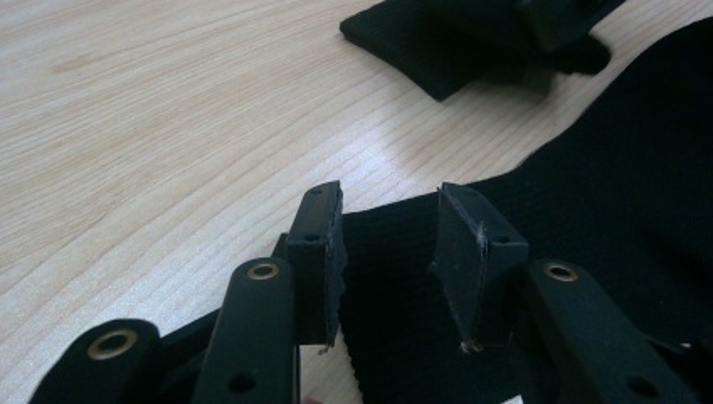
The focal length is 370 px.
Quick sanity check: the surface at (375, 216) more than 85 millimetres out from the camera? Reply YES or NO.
YES.
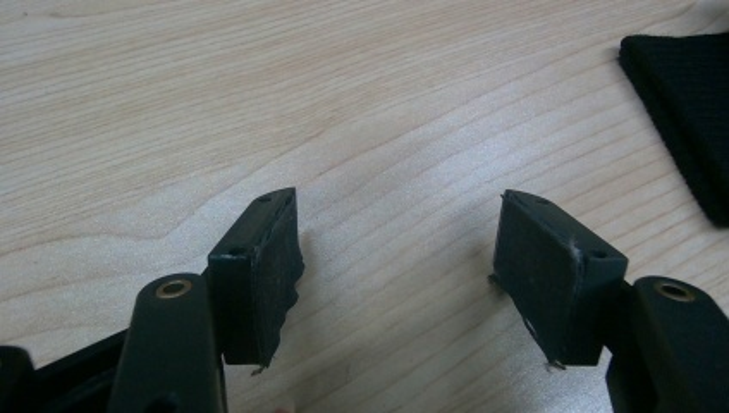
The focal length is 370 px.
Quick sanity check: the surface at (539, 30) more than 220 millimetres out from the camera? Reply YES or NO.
NO.
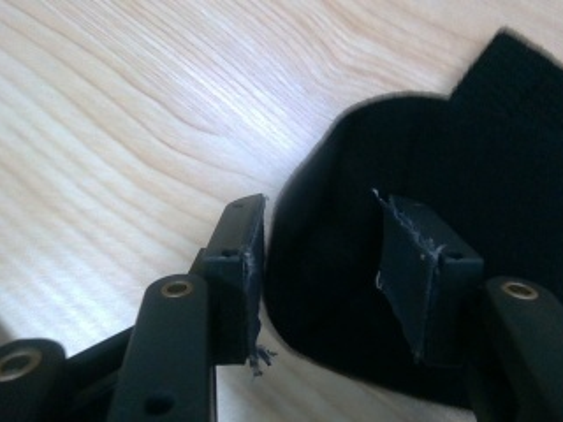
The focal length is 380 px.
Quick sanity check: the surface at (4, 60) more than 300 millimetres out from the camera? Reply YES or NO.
NO.
